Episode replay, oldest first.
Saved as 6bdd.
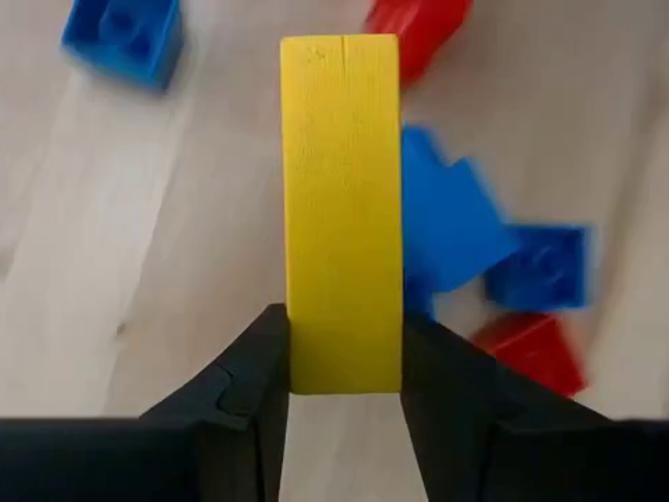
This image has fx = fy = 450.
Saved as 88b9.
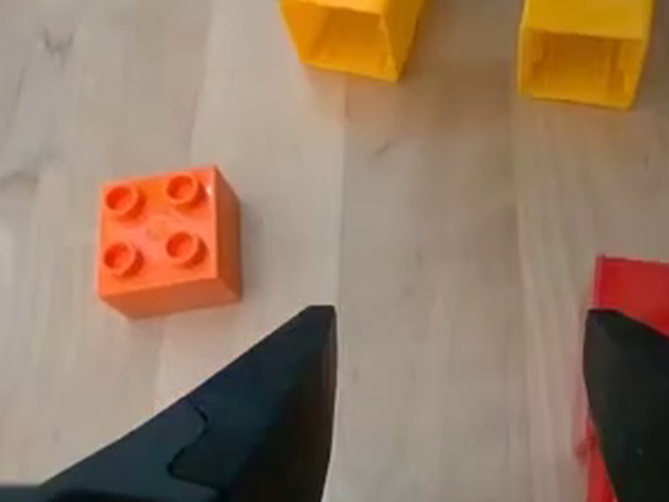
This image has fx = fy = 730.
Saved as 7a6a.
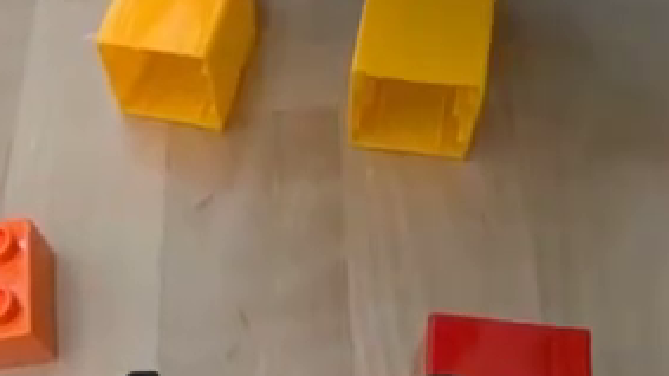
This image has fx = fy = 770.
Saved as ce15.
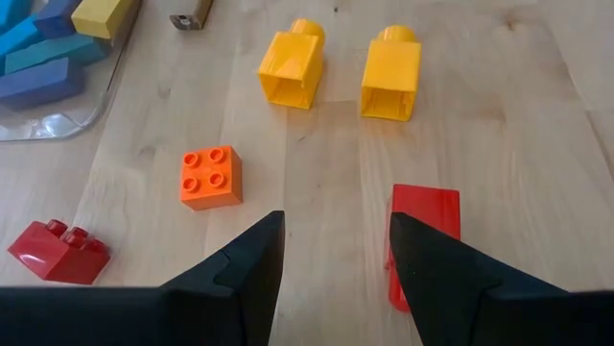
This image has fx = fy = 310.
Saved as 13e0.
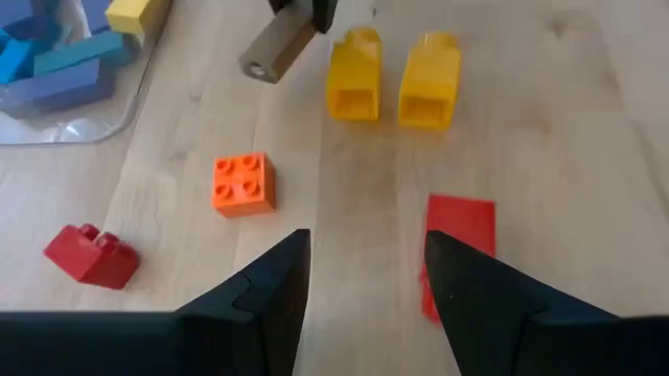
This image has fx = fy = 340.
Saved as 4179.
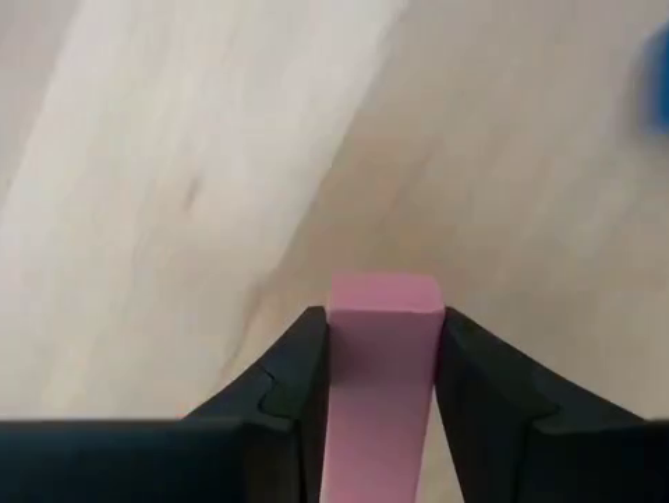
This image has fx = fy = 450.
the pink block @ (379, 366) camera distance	9.7 cm.
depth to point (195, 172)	14.9 cm.
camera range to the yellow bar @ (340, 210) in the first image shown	9.6 cm.
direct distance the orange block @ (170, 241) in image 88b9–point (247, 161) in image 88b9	4.1 cm.
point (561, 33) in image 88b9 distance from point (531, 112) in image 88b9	3.0 cm.
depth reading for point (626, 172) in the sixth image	15.0 cm.
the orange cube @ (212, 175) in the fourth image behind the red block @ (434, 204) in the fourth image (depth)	3.2 cm.
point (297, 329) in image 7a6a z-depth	18.8 cm.
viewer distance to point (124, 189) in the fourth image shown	20.8 cm.
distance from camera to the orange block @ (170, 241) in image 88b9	18.5 cm.
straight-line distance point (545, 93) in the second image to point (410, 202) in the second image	5.0 cm.
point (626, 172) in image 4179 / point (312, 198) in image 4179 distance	10.6 cm.
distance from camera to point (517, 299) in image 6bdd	17.6 cm.
